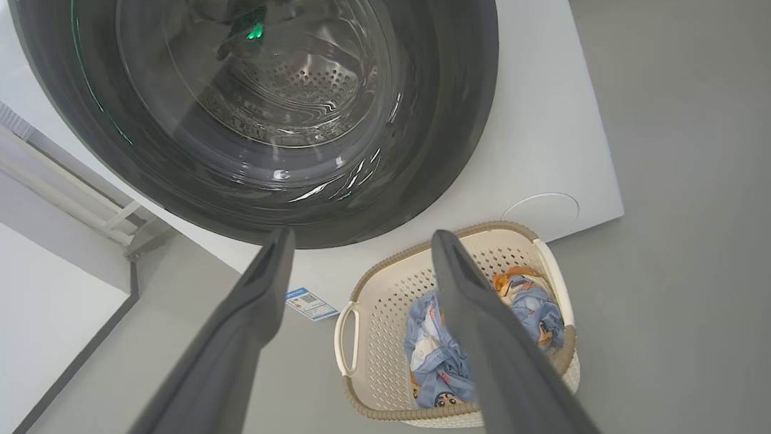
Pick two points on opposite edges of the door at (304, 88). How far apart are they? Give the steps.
True size ≈ 47.4 cm
Edges: (43, 88), (494, 88)
Size in the image = 494 - 43 = 451 px
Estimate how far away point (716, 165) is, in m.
0.489
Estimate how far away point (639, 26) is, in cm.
76.2
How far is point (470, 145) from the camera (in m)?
0.373
